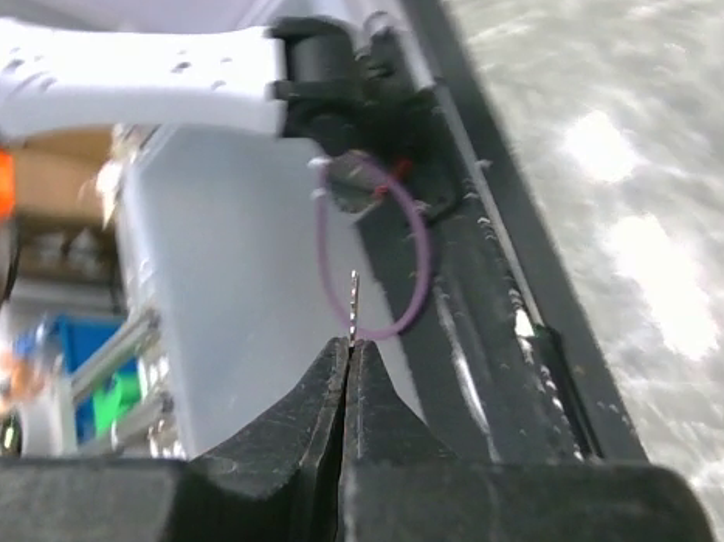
Input: What's farther from the viewpoint: the point at <330, 152> or the point at <13, 169>?
Output: The point at <13, 169>
Input: What's farther from the viewpoint: the point at <166, 530> or the point at <479, 161>?
Output: The point at <479, 161>
Input: What's farther from the viewpoint: the point at <70, 62> or the point at <386, 102>?
Output: The point at <386, 102>
